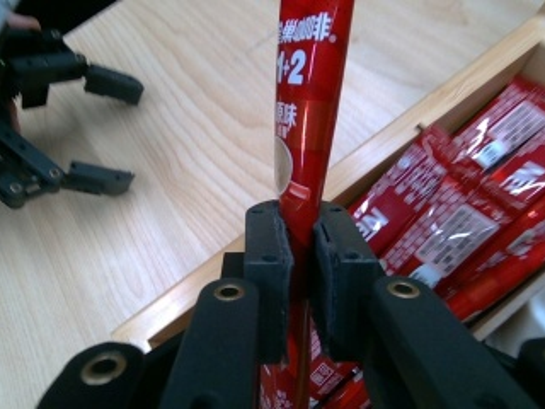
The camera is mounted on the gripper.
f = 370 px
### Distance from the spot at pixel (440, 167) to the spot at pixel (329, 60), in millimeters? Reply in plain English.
Taking depth into account, the spot at pixel (329, 60) and the spot at pixel (440, 167) are 84 millimeters apart.

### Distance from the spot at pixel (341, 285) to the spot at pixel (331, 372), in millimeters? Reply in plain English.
Taking depth into account, the spot at pixel (331, 372) and the spot at pixel (341, 285) are 82 millimeters apart.

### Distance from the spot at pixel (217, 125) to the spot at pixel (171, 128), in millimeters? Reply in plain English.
Taking depth into account, the spot at pixel (171, 128) and the spot at pixel (217, 125) are 36 millimeters apart.

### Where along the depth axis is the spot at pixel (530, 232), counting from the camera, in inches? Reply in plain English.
From the viewpoint of this photo, the spot at pixel (530, 232) is 5.2 inches away.

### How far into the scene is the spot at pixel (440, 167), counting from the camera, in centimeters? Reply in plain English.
The distance from the camera to the spot at pixel (440, 167) is 14.2 centimeters.

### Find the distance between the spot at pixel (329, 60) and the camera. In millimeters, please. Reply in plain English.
In this image, the depth of the spot at pixel (329, 60) is roughly 78 millimeters.

